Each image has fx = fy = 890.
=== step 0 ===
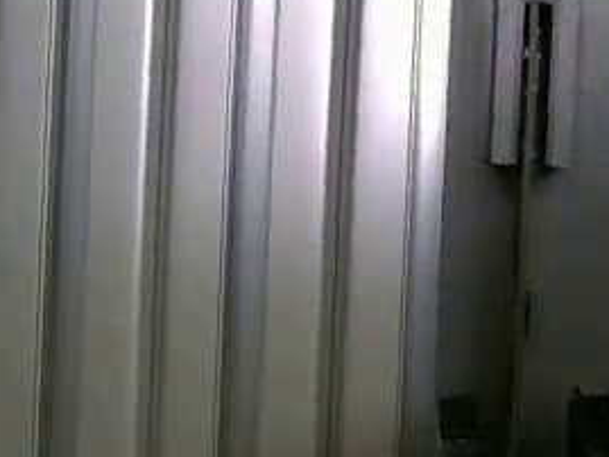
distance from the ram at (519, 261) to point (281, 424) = 64 mm.
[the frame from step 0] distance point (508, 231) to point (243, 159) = 61 mm.
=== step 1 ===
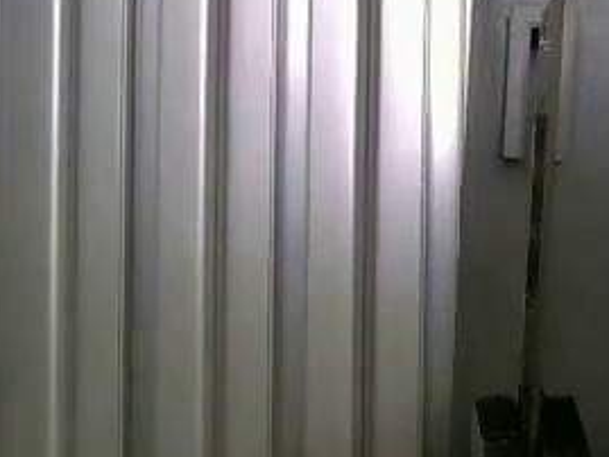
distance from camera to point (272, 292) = 240 mm.
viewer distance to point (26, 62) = 247 mm.
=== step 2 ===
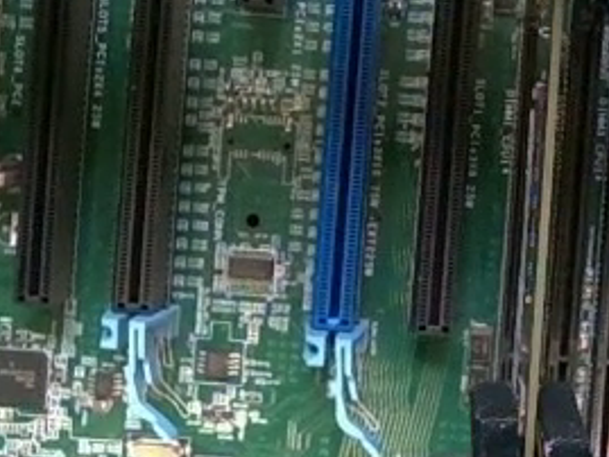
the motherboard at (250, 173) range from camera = 194 mm.
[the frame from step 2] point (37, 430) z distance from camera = 205 mm.
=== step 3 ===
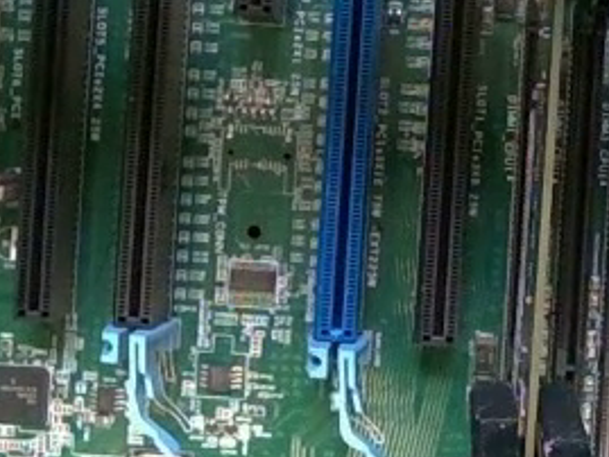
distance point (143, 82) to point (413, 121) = 55 mm.
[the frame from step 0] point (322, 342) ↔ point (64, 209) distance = 65 mm.
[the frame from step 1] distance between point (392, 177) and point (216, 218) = 48 mm.
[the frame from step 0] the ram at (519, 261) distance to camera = 179 mm.
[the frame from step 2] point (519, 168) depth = 185 mm.
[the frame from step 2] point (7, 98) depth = 199 mm.
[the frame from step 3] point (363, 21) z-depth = 178 mm.
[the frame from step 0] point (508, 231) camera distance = 182 mm.
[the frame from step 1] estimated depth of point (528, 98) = 202 mm.
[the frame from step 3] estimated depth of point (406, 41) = 186 mm.
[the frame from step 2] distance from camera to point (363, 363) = 195 mm.
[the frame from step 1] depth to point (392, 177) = 230 mm.
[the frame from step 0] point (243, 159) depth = 201 mm.
